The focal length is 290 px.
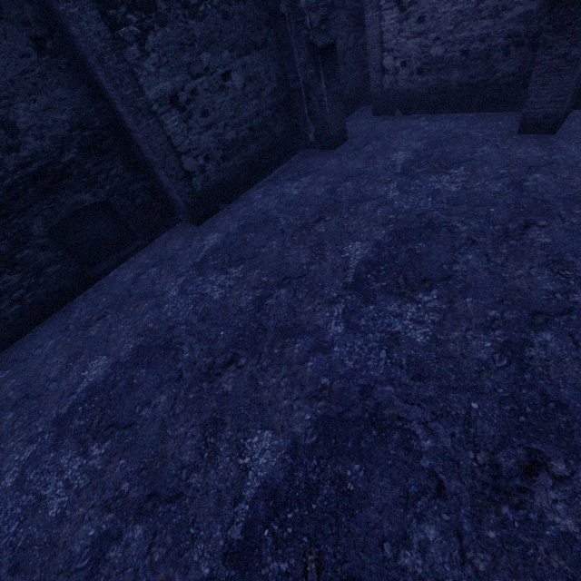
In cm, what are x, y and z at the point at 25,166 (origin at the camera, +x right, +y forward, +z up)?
(-472, 518, 221)

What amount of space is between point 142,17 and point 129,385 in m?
6.20

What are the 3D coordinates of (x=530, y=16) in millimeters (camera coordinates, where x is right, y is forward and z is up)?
(4565, 5523, 5204)

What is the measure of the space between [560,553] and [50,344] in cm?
745

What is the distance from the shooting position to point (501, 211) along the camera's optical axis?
4.57 m

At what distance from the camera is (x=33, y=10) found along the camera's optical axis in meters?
4.64

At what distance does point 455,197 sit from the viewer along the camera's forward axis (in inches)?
202

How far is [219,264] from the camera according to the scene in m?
5.79

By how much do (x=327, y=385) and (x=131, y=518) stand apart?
97.9 inches

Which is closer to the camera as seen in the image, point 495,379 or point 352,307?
point 495,379

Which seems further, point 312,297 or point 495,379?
point 312,297

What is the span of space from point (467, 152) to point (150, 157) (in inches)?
262

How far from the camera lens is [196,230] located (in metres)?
7.07

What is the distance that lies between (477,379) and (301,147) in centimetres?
774

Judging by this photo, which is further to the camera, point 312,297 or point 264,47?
point 264,47

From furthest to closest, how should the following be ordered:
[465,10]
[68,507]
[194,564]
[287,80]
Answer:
[287,80] → [465,10] → [68,507] → [194,564]

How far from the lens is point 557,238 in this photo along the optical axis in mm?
3924

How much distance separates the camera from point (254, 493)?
288 centimetres

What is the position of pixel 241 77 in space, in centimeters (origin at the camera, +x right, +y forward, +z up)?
(-111, 662, 485)

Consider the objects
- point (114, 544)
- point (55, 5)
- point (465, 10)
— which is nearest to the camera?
point (114, 544)

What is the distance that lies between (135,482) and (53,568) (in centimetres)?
97

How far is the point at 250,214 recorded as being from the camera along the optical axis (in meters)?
6.83

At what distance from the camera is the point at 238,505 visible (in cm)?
285
